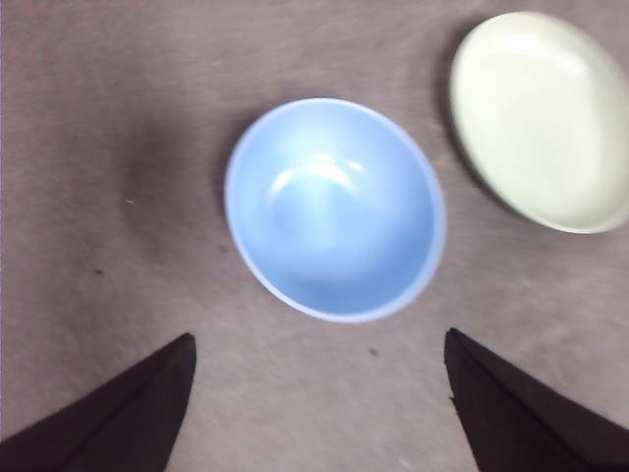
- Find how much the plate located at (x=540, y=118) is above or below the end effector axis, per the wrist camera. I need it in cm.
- Approximately 2.9 cm up.
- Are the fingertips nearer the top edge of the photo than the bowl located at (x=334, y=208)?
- No.
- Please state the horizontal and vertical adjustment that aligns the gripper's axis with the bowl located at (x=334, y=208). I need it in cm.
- Shift 0.8 cm to the right and 2.0 cm down.
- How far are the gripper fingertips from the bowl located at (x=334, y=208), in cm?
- That's about 19.6 cm.
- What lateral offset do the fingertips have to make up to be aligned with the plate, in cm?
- Around 19.5 cm to the right.
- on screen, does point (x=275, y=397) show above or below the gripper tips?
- Point (x=275, y=397) appears below the gripper tips in the photo.
